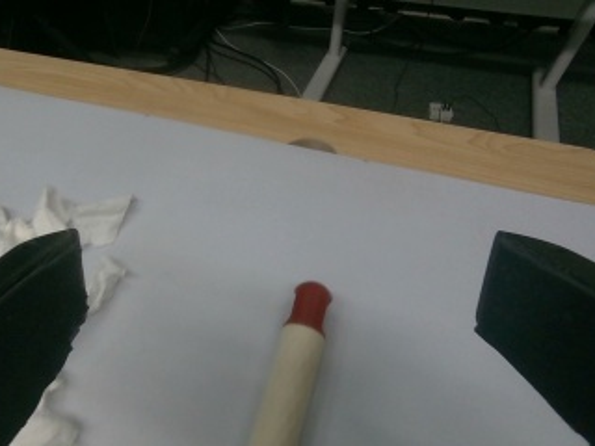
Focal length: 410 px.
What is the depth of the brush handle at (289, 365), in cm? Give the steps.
Actual size ~ 2.2 cm
Endpoints: (273, 361), (316, 373)
Size in pixels = sqrt((316 - 273)**2 + (373 - 361)**2) = 45 px
Distance = focal length * actual size / size in pixels = 410 * 2.2 / 45 = 20.0 cm
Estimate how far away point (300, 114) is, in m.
0.401
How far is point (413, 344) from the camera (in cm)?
22.3
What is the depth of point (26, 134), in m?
0.365
